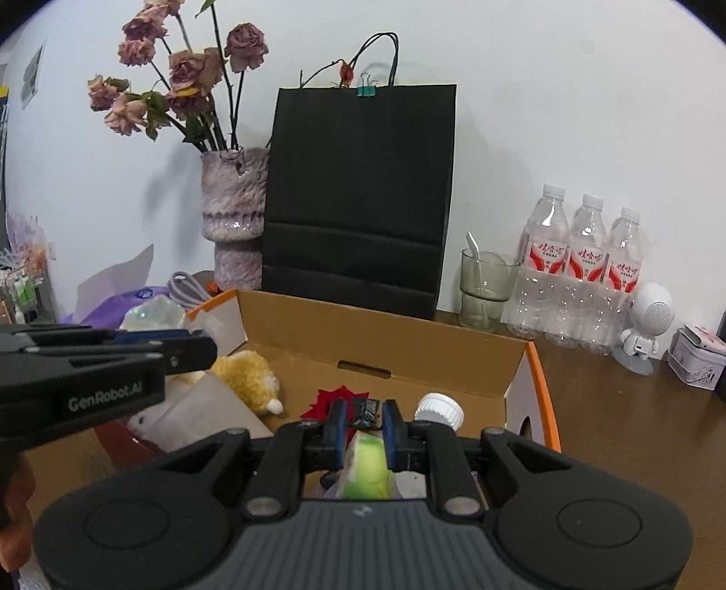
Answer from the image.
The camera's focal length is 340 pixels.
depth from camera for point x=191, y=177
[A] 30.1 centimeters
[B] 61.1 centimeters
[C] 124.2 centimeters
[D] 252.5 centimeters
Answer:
[B] 61.1 centimeters
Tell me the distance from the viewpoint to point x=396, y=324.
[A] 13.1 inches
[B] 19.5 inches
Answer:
[A] 13.1 inches
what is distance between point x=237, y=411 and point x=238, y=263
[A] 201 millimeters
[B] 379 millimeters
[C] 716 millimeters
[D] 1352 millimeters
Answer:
[B] 379 millimeters
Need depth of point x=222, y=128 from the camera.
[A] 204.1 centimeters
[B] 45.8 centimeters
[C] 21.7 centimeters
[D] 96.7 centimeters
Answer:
[B] 45.8 centimeters
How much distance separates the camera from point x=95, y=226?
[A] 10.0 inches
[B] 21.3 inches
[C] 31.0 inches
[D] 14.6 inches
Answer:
[C] 31.0 inches
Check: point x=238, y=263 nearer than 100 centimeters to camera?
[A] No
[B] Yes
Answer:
[B] Yes
